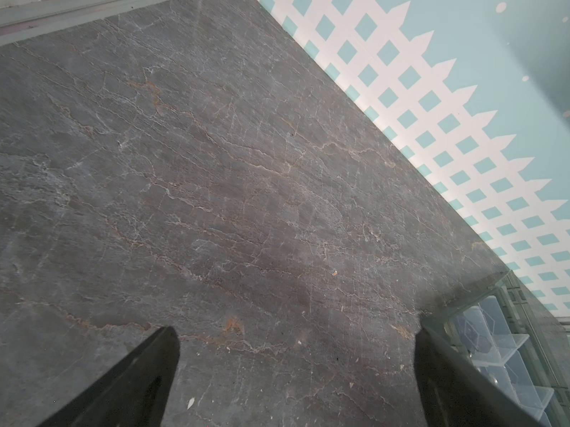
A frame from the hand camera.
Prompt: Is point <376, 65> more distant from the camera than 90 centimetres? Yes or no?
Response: no

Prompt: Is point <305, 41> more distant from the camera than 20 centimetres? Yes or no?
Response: yes

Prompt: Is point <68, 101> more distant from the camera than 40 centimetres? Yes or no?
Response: no

